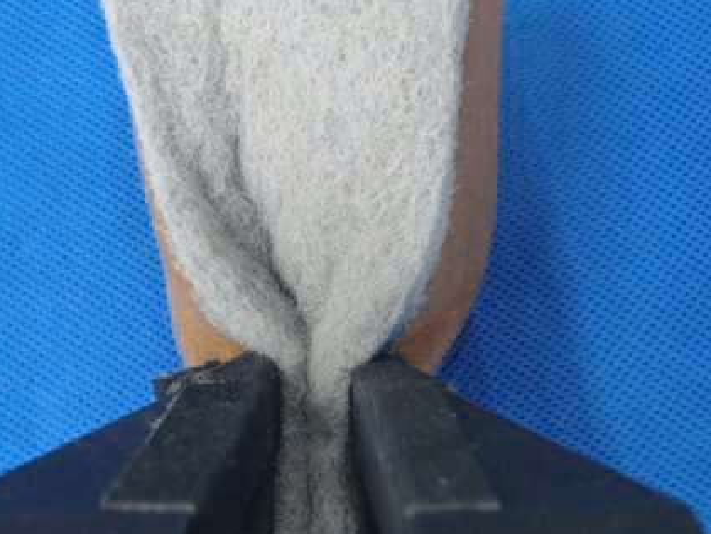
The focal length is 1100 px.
Measured in 3D, the distance from the sponge near (303,159) to the spot at pixel (700,73) is 7.8 cm.
Measured in 3D, the distance from the spot at pixel (298,524) to the spot at pixel (347,191) is 4.8 cm.
Measured in 3D, the distance from the spot at pixel (269,65) to the spot at pixel (249,48) is 0.4 cm.
Measured in 3D, the distance from the spot at pixel (44,256) to the spot at pixel (363,348) is 7.0 cm.
